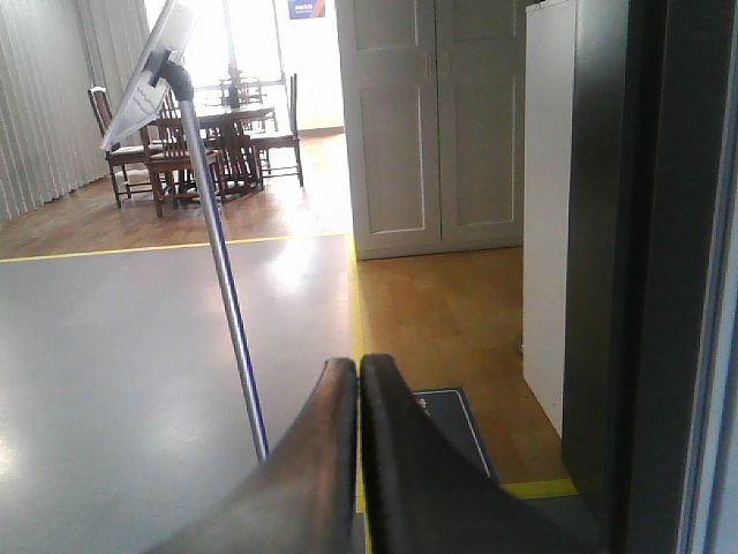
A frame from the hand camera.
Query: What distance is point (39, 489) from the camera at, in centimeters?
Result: Roughly 162.3 cm.
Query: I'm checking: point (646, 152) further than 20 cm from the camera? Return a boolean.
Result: true
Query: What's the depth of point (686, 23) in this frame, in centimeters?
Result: Estimated at 32.7 cm.
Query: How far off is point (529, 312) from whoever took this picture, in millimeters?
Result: Maybe 1812 mm.
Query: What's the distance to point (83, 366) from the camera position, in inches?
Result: 91.5 in.
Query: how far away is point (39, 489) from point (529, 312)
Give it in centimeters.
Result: Best guess: 153.2 cm.
